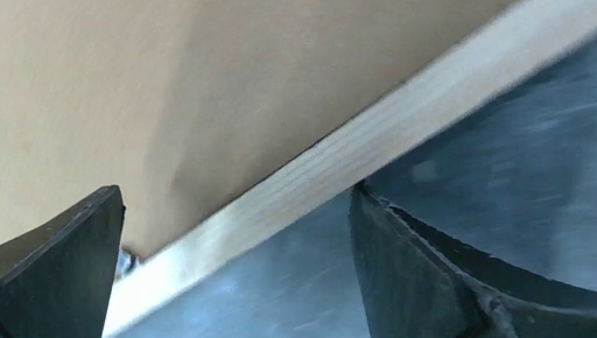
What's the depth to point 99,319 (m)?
0.123 metres
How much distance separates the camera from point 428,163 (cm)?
14.9 centimetres
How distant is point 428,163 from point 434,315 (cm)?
6.6 centimetres
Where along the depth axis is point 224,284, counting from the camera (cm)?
17.8 centimetres
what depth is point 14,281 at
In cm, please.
7.6 centimetres
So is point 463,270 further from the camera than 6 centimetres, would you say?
yep
